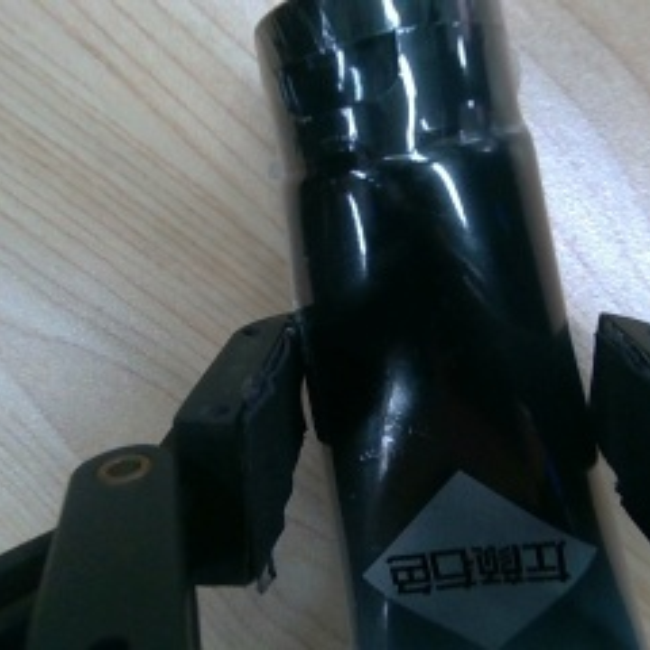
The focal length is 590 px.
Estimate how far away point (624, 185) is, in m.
0.114
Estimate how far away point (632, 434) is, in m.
0.082
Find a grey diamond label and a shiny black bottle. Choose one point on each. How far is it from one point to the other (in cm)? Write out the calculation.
Grey diamond label: at (483, 561), depth ~ 7.9 cm
Shiny black bottle: at (431, 353), depth ~ 7.6 cm
Difference across the image ~ 2.9 cm
Depth difference = 7.9 - 7.6 = 0.3 cm
Distance = sqrt(difference across the image**2 + depth difference**2) = sqrt(2.9**2 + 0.3**2) = 2.9 cm
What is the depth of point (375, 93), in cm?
7.3
